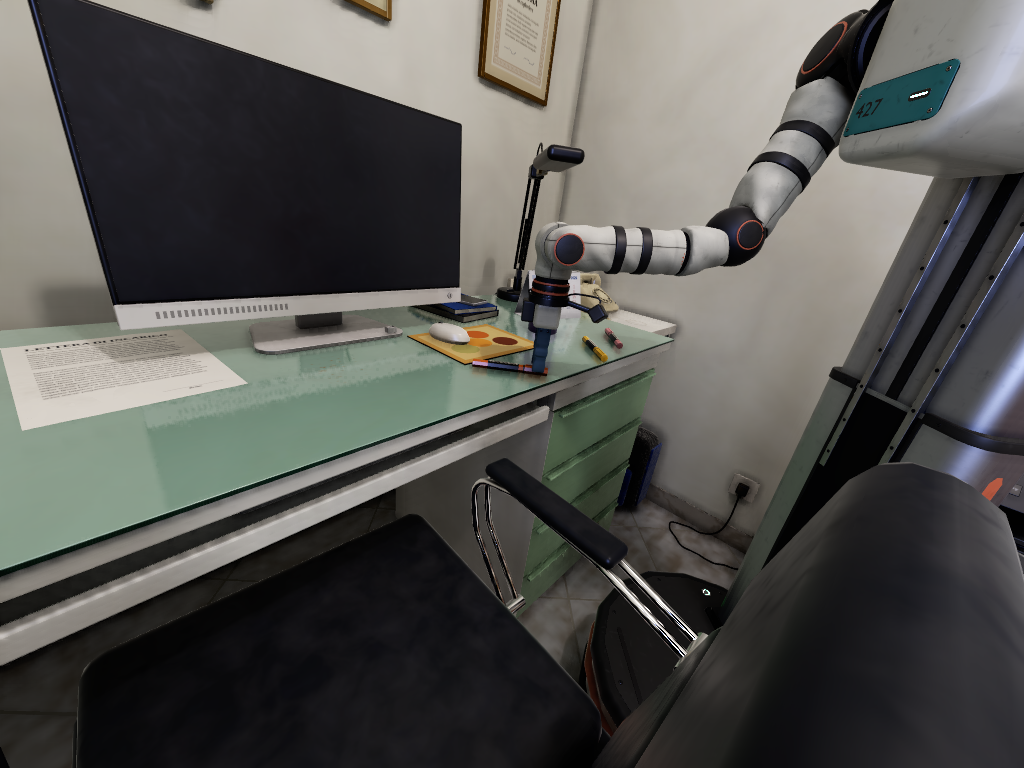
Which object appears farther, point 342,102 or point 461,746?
point 342,102

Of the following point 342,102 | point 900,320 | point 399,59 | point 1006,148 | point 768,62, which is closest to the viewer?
point 1006,148

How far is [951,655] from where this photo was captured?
12.0 cm

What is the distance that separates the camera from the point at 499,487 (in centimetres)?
63.6

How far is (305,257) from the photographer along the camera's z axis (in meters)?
0.680

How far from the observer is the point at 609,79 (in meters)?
1.451

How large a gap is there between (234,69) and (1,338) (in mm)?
540

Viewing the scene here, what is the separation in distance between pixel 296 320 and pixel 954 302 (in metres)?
1.036

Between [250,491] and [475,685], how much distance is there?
0.368 m

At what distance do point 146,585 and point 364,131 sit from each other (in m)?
0.714

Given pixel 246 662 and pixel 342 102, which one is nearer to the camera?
pixel 246 662

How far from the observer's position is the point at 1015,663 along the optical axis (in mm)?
125

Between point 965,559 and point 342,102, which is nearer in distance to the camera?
point 965,559

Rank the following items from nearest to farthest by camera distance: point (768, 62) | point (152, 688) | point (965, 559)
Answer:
point (965, 559) → point (152, 688) → point (768, 62)

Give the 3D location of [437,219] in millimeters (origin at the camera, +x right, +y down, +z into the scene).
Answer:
(-160, -353, 851)

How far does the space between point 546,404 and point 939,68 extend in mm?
663

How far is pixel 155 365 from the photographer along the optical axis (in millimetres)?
584

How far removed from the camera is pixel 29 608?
0.328 m

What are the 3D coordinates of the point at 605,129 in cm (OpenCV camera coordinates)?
(35.4, -96.4, 150.0)

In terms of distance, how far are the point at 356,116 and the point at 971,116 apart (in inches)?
31.19

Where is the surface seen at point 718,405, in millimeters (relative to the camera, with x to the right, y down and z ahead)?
(748, 78, 1435)

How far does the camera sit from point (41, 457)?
38.0 cm

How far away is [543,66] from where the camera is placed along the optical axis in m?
1.355
